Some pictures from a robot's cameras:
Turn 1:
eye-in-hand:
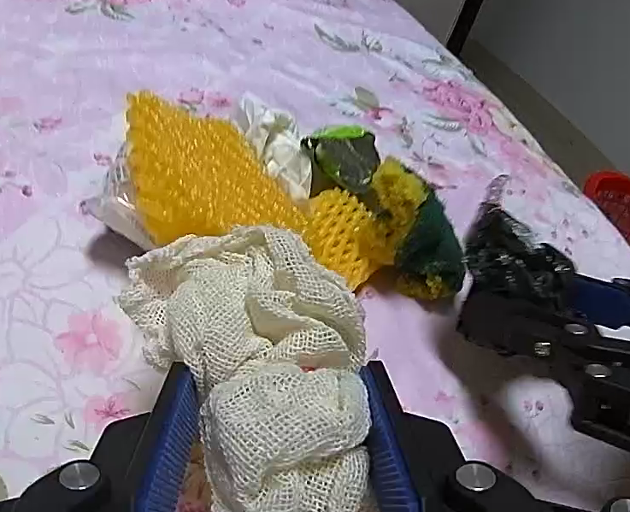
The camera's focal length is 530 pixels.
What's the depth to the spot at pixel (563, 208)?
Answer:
12.9 in.
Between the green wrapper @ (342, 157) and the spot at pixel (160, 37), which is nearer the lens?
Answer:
The green wrapper @ (342, 157).
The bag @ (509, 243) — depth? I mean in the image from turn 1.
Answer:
7.5 in.
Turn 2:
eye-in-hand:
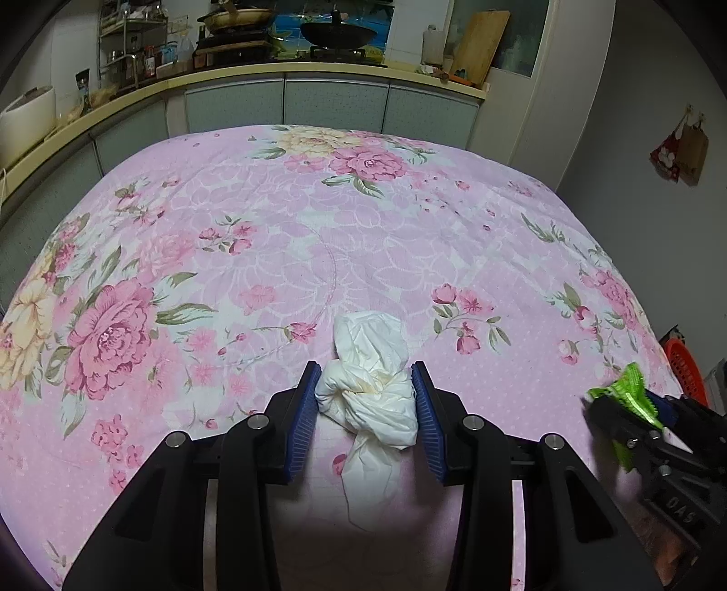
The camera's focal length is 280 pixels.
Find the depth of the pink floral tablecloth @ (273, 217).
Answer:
7.5 in.
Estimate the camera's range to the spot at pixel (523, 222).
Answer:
9.5 in.
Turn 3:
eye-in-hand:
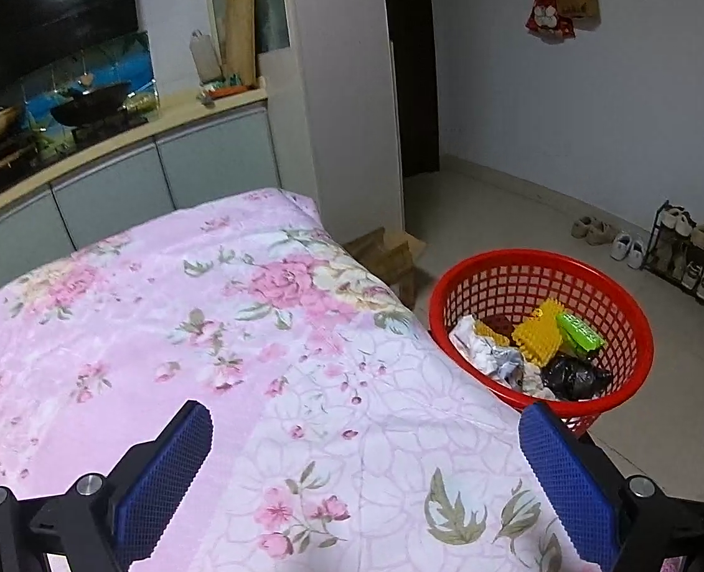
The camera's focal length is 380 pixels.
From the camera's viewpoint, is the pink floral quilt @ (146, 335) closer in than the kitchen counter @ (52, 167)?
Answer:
Yep.
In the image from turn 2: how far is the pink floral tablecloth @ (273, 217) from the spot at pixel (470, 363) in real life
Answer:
6.4 in.
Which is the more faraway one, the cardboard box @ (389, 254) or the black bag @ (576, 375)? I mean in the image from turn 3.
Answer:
The cardboard box.
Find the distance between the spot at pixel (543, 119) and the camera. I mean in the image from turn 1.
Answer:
87.5 in.
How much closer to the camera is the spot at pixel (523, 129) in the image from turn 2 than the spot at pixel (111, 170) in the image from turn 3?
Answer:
10.8 in.
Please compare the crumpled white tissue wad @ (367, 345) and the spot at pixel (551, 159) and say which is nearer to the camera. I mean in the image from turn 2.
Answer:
The crumpled white tissue wad @ (367, 345).
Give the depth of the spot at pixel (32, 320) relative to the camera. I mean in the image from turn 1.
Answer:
6.8 in.
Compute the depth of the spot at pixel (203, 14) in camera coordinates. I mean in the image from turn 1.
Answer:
15.0 in.
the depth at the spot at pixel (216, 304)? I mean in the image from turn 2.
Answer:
5.4 in.
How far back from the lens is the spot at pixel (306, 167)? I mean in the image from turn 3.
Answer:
43.8 in.
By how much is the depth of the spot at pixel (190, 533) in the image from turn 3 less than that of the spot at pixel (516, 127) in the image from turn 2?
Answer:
21.3 in.
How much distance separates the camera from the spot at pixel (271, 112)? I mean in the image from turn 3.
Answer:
45.5 in.
